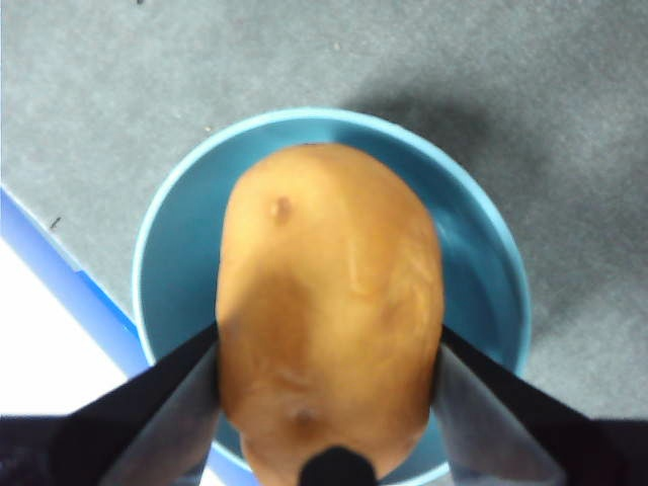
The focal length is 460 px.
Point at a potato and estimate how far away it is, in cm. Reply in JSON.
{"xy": [329, 301], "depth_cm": 9.2}
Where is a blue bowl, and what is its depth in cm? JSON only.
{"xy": [178, 240], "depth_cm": 14.7}
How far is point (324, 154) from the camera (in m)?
0.104
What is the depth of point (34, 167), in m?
0.207
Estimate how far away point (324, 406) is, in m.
0.092
